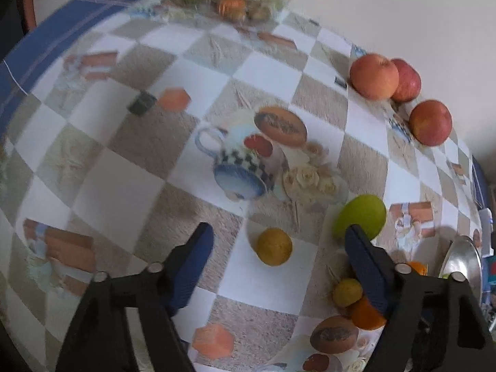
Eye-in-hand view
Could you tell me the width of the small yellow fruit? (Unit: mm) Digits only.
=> 26
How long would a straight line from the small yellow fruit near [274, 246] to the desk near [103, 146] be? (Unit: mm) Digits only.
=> 159
